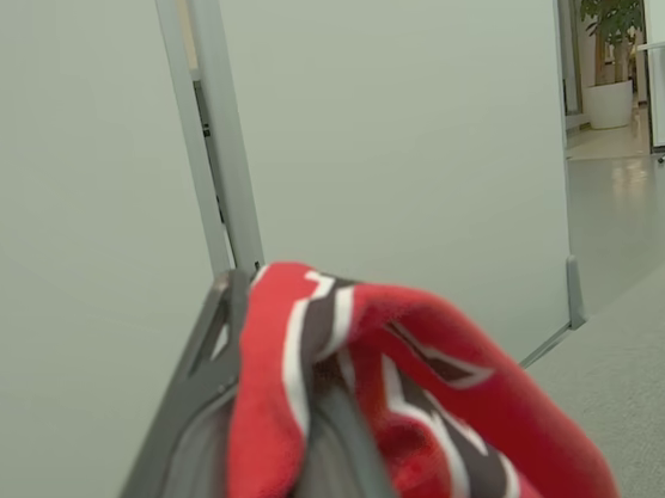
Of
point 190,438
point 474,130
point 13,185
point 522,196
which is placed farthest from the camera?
point 522,196

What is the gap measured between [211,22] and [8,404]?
48.7 cm

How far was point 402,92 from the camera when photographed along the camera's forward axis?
97.6cm

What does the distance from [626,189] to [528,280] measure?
243.8cm

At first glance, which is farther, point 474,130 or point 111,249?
point 474,130

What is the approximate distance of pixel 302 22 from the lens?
0.804m

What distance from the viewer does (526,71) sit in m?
1.278

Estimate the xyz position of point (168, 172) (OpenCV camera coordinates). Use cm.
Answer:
(-18.9, -8.9, 66.3)

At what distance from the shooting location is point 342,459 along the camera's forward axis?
6.8 centimetres

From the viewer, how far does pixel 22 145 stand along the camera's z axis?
1.754 feet

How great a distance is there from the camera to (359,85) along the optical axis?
2.939 ft

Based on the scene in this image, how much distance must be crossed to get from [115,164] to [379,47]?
491 millimetres

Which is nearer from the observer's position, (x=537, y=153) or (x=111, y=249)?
(x=111, y=249)

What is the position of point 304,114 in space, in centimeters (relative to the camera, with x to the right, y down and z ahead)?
(-3.9, -18.5, 81.6)

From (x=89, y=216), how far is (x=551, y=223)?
1097 millimetres

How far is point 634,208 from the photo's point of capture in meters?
3.040

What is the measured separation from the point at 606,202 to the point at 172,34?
2987 millimetres

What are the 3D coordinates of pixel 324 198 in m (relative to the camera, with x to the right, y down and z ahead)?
(-0.012, -0.071, 0.853)

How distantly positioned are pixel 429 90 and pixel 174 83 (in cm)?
50.8

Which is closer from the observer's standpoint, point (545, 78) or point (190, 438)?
point (190, 438)

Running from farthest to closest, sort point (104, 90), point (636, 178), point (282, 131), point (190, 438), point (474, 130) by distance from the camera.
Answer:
point (636, 178) > point (474, 130) > point (282, 131) > point (104, 90) > point (190, 438)

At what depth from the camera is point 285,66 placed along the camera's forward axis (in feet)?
2.582

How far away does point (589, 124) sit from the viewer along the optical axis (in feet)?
17.311
